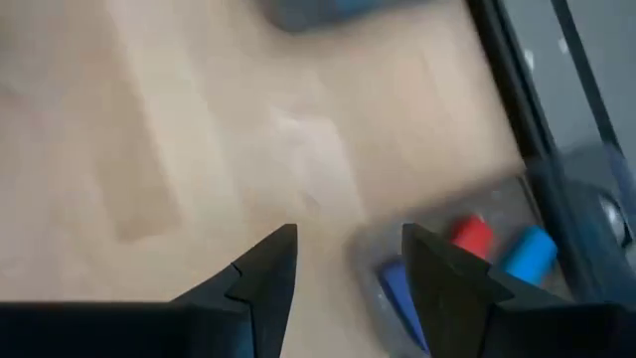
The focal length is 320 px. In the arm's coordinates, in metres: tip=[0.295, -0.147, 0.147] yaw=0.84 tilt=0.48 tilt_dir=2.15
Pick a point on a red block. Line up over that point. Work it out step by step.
Red block: pixel (470, 234)
Spot straight below the gripper: (306, 223)
Gap right in the picture ≈ 0.131 m
Gap up in the picture ≈ -0.009 m
Picture right, in the arm's axes = (cos(yaw), sin(yaw)) = (cos(0.84), sin(0.84)) = (0.667, 0.745)
Picture up, in the arm's axes = (-sin(yaw), cos(yaw)) = (-0.745, 0.667)
Move = gap right × picture right + gap up × picture up = 0.131 × (0.667, 0.745) + (-0.009) × (-0.745, 0.667) = (0.094, 0.092) m
Target = tip + move = (0.295, -0.147) + (0.094, 0.092) = (0.389, -0.055) m
Length of the move = √(0.094² + 0.092²) = 0.132 m
Already lined up (within 0.02 m)? 0.132 ≥ 0.02, so no
